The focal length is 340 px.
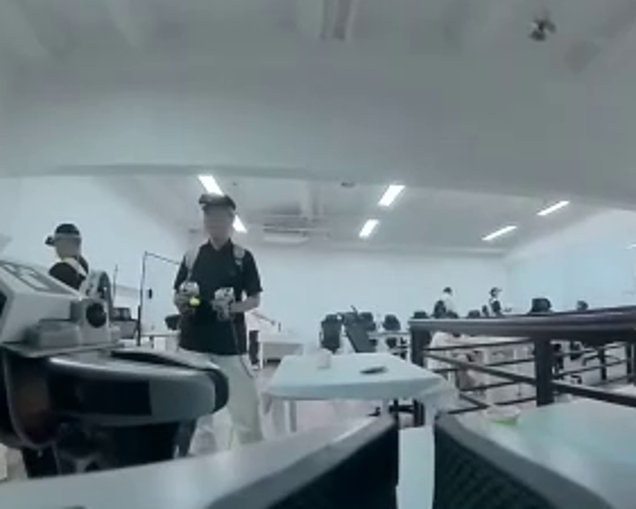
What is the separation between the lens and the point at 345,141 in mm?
2716

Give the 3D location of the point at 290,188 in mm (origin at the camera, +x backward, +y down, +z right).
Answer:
(-5056, -952, -411)

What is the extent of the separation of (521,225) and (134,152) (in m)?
4.93

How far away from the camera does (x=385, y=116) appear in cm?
275.7

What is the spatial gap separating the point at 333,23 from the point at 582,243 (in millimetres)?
4718

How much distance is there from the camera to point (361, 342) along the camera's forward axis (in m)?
3.30

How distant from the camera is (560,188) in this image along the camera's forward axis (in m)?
2.78

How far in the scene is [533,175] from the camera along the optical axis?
2782 mm

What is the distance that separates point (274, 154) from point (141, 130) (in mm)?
1102

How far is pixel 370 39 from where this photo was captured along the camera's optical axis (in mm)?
2826

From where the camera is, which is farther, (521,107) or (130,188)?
(130,188)

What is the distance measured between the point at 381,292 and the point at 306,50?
362.8cm

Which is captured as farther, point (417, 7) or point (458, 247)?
point (458, 247)

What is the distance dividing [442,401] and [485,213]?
152.02 inches

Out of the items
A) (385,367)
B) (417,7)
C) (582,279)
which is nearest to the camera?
(385,367)

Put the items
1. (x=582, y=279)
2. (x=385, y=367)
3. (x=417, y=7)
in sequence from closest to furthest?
1. (x=385, y=367)
2. (x=417, y=7)
3. (x=582, y=279)

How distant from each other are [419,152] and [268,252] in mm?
3410

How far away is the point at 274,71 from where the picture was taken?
274.8 cm

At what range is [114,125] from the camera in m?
2.64

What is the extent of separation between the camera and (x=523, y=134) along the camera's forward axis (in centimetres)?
281.8

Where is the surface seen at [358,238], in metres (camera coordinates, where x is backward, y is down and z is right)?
(-5.363, -0.249, 0.628)

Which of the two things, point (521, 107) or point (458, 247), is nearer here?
point (521, 107)

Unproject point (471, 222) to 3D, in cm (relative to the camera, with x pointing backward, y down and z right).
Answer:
(-480.6, -49.2, 230.8)
